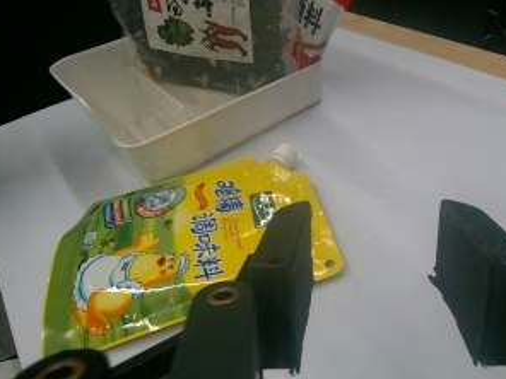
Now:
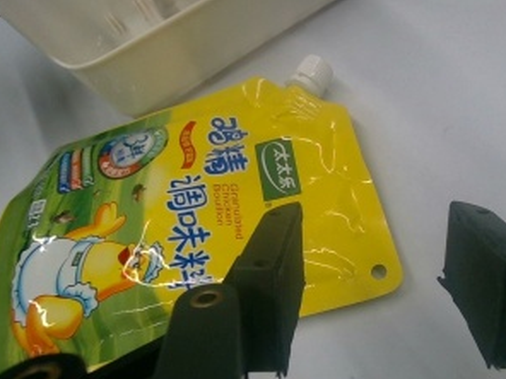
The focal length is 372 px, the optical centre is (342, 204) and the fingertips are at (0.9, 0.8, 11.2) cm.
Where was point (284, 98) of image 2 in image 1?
[266, 169]
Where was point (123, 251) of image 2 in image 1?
[161, 259]
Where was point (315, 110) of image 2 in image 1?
[287, 176]
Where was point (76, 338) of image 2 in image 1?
[124, 316]
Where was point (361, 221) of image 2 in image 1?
[318, 237]
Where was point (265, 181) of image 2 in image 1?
[256, 216]
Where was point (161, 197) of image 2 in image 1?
[186, 226]
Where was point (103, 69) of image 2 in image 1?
[145, 148]
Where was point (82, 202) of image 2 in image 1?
[125, 232]
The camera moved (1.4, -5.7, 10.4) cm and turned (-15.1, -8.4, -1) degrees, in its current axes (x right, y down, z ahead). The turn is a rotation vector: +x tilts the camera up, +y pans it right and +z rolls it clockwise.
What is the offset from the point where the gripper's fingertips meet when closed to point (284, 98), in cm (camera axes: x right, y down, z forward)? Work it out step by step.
Match in image 1: (266, 169)
Lens distortion: small
With the camera's turn undone = (266, 169) rotated by (15.1, 8.4, 1) degrees = (320, 66)
Parallax in x = 320 - 284 = 36 px
Pixels from centre = 320 - 342 = -22 px
Depth = (focal length · move right - pixels from centre · move ahead) / parallax = (372 · 1.4 - (-22) · 10.4) / 36 = (520.8 - (-228.8)) / 36 = 749.6 / 36 = 20.8 cm
Right of the camera = (x - centre x) · depth / focal length = (284 - 342) · 20.8 / 372 = -3.2 cm
Down from the camera = (y - centre y) · depth / focal length = (98 - 204) · 20.8 / 372 = -5.9 cm
Offset = (right, down, depth) - fingertips = (-3.2, -5.9, 20.8) - (0.9, 0.8, 11.2) = (-4.1, -6.7, 9.6) cm
Would the fingertips close on that exact spot? no
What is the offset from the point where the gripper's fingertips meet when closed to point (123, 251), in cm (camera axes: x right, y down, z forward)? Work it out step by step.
Match in image 1: (161, 259)
Lens distortion: small
With the camera's turn undone = (161, 259) rotated by (15.1, 8.4, 1) degrees = (225, 157)
Parallax in x = 225 - 123 = 102 px
Pixels from centre = 225 - 342 = -117 px
Depth = (focal length · move right - pixels from centre · move ahead) / parallax = (372 · 1.4 - (-117) · 10.4) / 102 = (520.8 - (-1216.8)) / 102 = 1737.6 / 102 = 17.0 cm
Right of the camera = (x - centre x) · depth / focal length = (123 - 342) · 17.0 / 372 = -10.0 cm
Down from the camera = (y - centre y) · depth / focal length = (251 - 204) · 17.0 / 372 = 2.1 cm
Offset = (right, down, depth) - fingertips = (-10.0, 2.1, 17.0) - (0.9, 0.8, 11.2) = (-10.9, 1.3, 5.8) cm
Would the fingertips close on that exact spot? no
